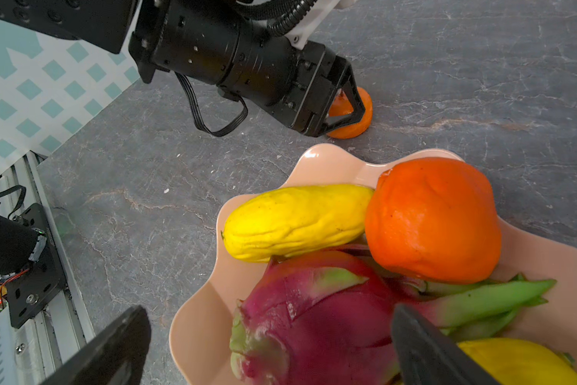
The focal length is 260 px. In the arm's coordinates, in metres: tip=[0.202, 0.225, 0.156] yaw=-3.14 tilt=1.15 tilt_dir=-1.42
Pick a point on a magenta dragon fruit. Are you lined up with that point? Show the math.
Magenta dragon fruit: at (313, 357)
Where the gripper would land, going straight down: (302, 344)
Offset right in the image ≈ 0.005 m
Offset up in the image ≈ -0.006 m
Image right, in the arm's axes = (cos(yaw), sin(yaw)) = (cos(-3.14), sin(-3.14)) = (-1.000, -0.002)
Image up, in the arm's axes = (-sin(yaw), cos(yaw)) = (0.002, -1.000)
Move = offset right × image right + offset up × image up = 0.005 × (-1.000, -0.002) + (-0.006) × (0.002, -1.000) = (-0.005, 0.006) m
Goal = tip + move = (0.202, 0.225) + (-0.005, 0.006) = (0.197, 0.231) m
Distance to move = √((-0.005)² + 0.006²) = 0.008 m
Lined up (within 0.02 m)? 0.008 < 0.02, so yes
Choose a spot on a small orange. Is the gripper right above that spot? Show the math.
Small orange: at (432, 228)
Where the gripper would land, going straight down: (302, 344)
Offset right in the image ≈ 0.078 m
Offset up in the image ≈ 0.045 m
Image right, in the arm's axes = (cos(yaw), sin(yaw)) = (cos(-3.14), sin(-3.14)) = (-1.000, -0.002)
Image up, in the arm's axes = (-sin(yaw), cos(yaw)) = (0.002, -1.000)
Move = offset right × image right + offset up × image up = 0.078 × (-1.000, -0.002) + 0.045 × (0.002, -1.000) = (-0.078, -0.045) m
Goal = tip + move = (0.202, 0.225) + (-0.078, -0.045) = (0.124, 0.180) m
Distance to move = √((-0.078)² + (-0.045)²) = 0.090 m
Lined up (within 0.02 m)? 0.090 ≥ 0.02, so no
